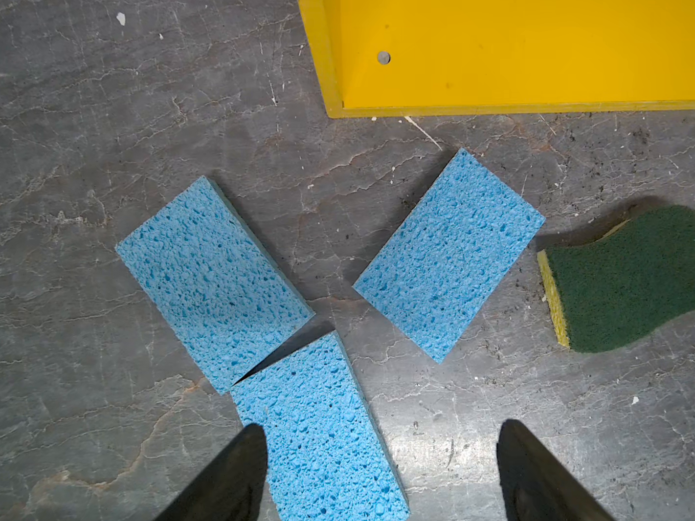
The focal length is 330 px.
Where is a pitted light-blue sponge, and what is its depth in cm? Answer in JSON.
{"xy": [229, 303], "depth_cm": 21.9}
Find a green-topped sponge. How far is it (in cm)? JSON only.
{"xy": [620, 284], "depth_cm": 21.6}
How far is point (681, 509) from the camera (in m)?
0.22
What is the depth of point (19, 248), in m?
0.23
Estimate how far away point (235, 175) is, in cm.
24.3
